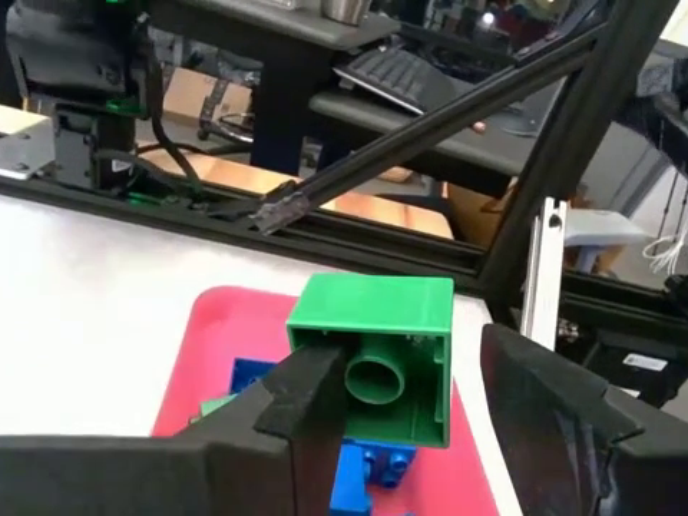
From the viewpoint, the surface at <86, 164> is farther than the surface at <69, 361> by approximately 10.1 cm.
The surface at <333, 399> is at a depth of 8.0 cm.
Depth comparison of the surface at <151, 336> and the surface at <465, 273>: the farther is the surface at <465, 273>.
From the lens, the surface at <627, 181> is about 101.8 cm away.
